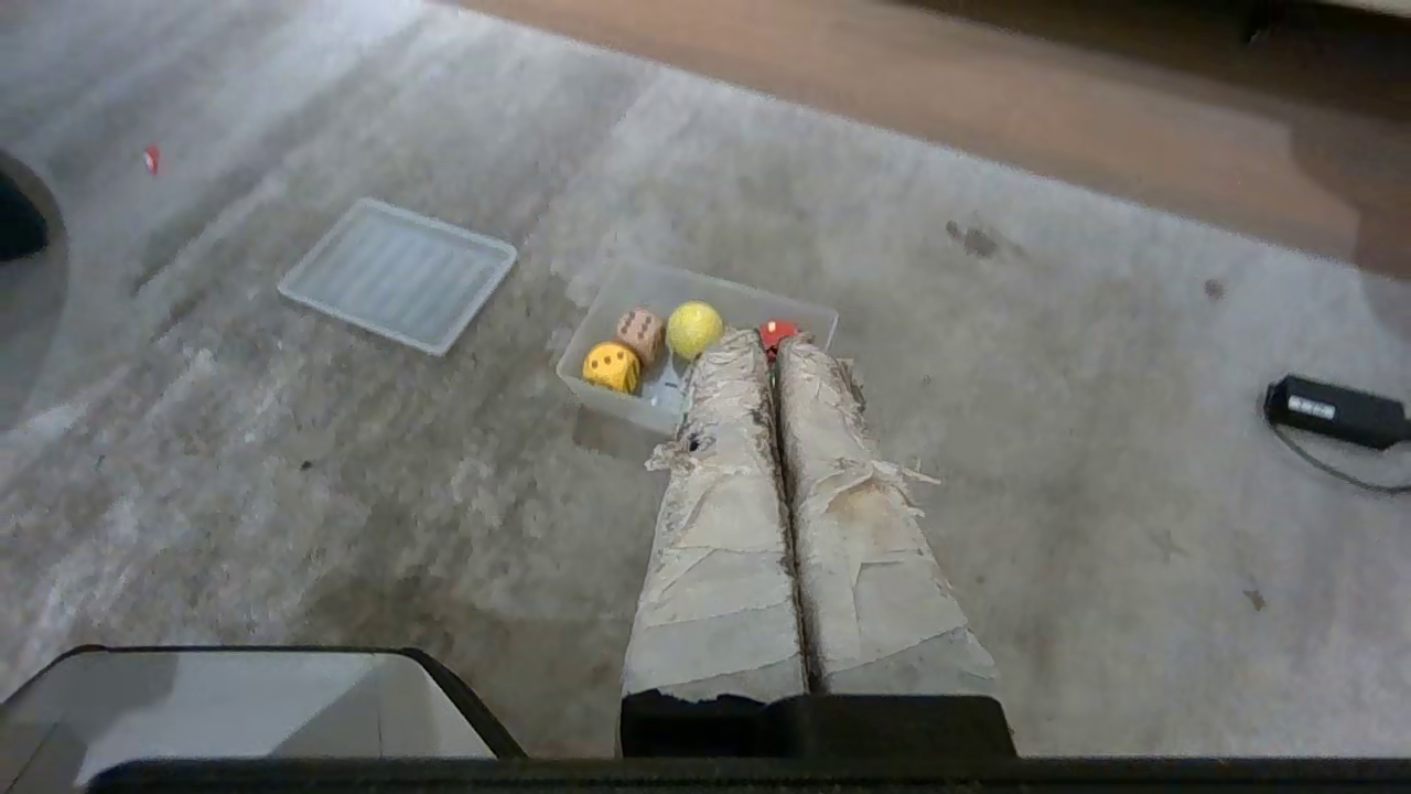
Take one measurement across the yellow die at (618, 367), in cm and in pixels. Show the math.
Physical span ≈ 6.0 cm
Edge pixels: (588, 357), (639, 374)
Span in pixels = √((639 - 588)² + (374 - 357)²) = 54 px
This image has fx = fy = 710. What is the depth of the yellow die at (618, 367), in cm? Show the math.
Depth = focal length · physical span / span in pixels = 710 · 6.0 / 54 = 78.9 cm
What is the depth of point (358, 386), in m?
0.846
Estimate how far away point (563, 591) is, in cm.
71.0
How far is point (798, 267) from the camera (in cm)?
90.2
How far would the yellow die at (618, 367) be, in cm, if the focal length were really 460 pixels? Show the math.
Depth = focal length · physical span / span in pixels = 460 · 6.0 / 54 = 51.1 cm
